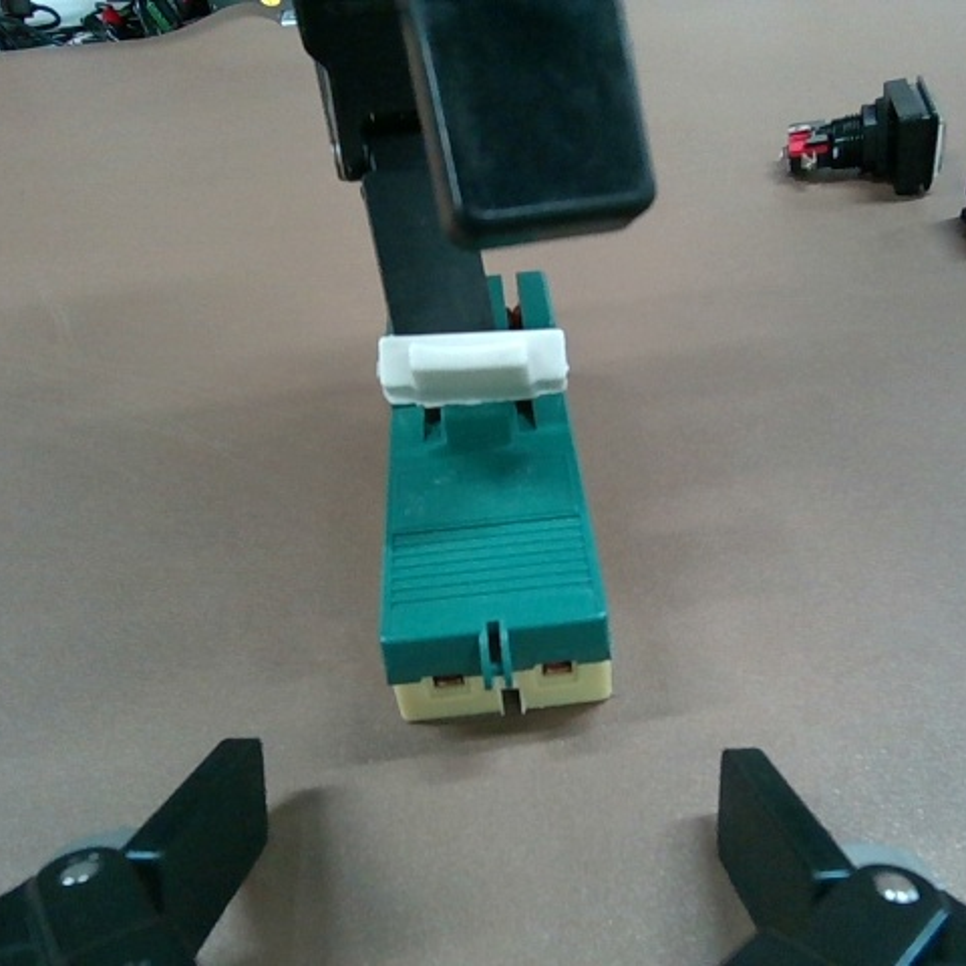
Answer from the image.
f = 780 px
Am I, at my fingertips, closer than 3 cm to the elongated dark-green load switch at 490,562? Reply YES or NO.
NO
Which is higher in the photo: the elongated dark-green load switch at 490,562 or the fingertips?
the elongated dark-green load switch at 490,562
